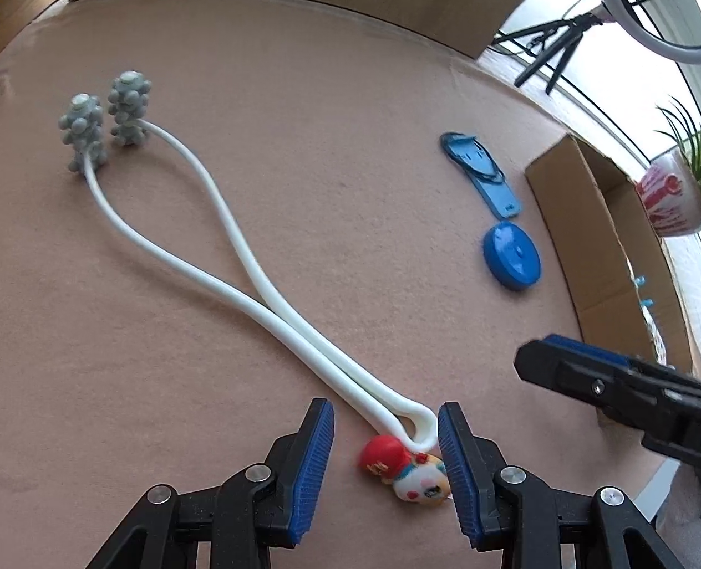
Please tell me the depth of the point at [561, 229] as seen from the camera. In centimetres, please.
about 24.9 centimetres
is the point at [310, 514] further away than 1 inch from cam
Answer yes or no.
yes
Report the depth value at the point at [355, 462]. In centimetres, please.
about 13.1 centimetres
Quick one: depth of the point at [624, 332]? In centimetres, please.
about 19.5 centimetres
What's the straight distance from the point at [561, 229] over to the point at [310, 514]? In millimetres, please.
about 280 millimetres
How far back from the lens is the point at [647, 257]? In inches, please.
about 11.2 inches
